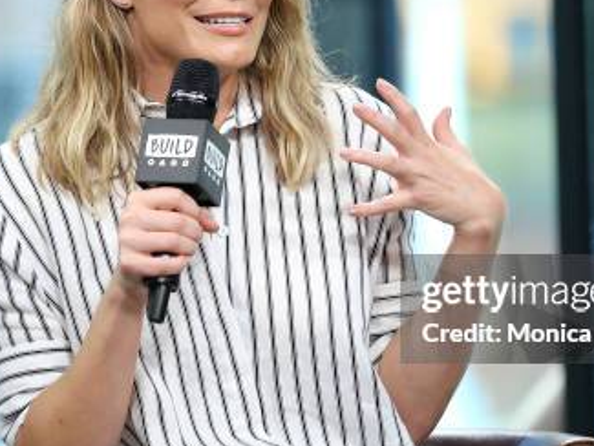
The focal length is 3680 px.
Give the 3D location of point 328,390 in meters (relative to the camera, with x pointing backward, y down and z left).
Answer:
(-4.63, 0.21, -0.04)

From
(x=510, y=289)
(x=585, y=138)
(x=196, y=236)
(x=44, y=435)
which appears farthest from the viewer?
(x=585, y=138)

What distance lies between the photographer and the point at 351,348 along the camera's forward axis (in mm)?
4670

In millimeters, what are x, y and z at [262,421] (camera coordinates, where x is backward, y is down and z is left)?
(-4597, 248, 43)

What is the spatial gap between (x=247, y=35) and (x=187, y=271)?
312mm

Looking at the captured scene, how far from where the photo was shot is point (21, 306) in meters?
4.61

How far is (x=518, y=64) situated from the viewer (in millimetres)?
8379

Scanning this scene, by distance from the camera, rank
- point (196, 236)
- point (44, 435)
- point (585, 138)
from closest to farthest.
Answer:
point (196, 236) → point (44, 435) → point (585, 138)

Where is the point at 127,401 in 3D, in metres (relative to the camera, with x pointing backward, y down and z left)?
(-4.45, 0.22, 0.21)

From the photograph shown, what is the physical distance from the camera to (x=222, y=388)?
181 inches

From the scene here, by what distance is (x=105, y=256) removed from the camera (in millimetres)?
4684

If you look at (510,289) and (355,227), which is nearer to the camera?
(355,227)

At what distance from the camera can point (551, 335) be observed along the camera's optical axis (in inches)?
290

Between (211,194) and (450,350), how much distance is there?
935 millimetres

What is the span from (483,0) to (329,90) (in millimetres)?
3557

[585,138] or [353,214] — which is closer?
[353,214]

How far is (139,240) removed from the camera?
150 inches

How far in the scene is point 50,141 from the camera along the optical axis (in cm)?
477

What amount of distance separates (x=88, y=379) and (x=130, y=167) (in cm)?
47

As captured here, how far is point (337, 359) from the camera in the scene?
465 cm

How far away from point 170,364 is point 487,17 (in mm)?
3987

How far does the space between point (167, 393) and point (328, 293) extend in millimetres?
256
